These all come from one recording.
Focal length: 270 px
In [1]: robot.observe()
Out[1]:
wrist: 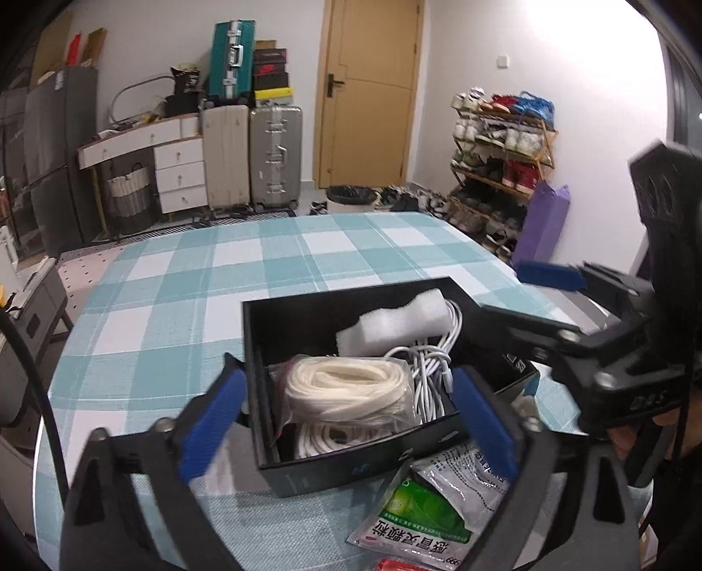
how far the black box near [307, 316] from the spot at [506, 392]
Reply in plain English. I get 14.8 cm.
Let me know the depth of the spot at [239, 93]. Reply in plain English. That's 124.4 cm.
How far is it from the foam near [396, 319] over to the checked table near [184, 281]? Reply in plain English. My estimate is 28.4 cm.
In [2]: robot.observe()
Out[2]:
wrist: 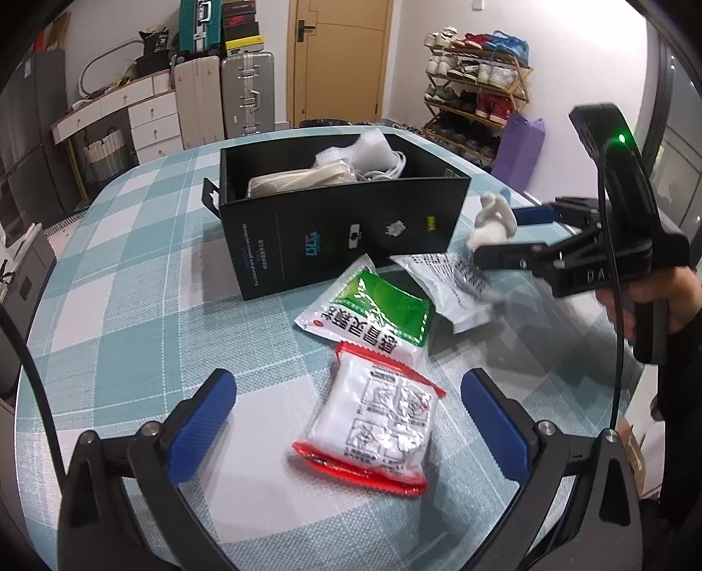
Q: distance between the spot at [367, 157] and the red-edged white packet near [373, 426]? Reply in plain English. roughly 20.0 cm
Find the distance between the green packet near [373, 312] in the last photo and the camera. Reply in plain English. Close to 15.8 cm.
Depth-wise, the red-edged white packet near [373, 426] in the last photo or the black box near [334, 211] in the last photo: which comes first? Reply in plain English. Pretty sure it's the red-edged white packet.
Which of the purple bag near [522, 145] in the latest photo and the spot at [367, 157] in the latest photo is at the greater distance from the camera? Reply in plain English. The purple bag near [522, 145] in the latest photo is the more distant one.
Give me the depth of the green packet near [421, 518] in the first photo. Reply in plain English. The depth is 11.3 cm.
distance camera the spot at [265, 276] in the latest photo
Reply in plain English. I'd say 16.5 cm.
